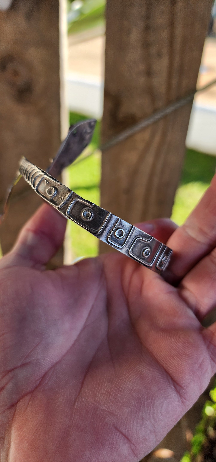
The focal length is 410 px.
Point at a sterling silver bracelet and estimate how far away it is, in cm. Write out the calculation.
Location: (97, 219)
Edges: (19, 168), (166, 265)
Size in the image = sqrt((166 - 19)^2 + (265 - 168)^2) = 176 px
Real size ≈ 6.2 cm
Distance = focal length * real size / size in the image = 410 * 6.2 / 176 = 14.4 cm
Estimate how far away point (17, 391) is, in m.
0.136
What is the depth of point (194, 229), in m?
0.165
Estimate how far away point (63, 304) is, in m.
0.158
